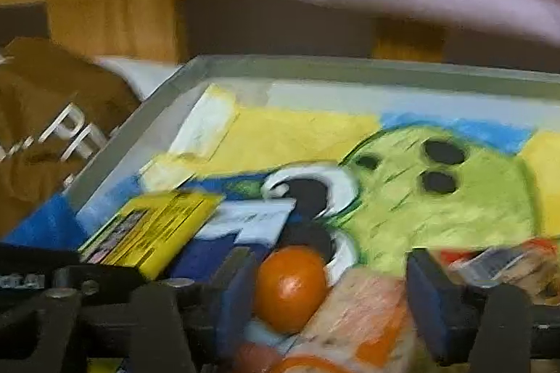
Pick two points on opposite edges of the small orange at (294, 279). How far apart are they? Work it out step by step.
True size ≈ 3.4 cm
Endpoints: (262, 321), (316, 252)
Size in pixels = √((316 - 262)² + (321 - 252)²) = 88 px
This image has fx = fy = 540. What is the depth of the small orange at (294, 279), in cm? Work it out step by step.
Depth = focal length × true size / size in pixels = 540 × 3.4 / 88 = 20.9 cm
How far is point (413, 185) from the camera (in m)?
0.266
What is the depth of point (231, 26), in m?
0.373
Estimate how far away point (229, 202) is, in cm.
27.0
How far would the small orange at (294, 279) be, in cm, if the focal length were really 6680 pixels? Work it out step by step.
Depth = focal length × true size / size in pixels = 6680 × 3.4 / 88 = 258.1 cm
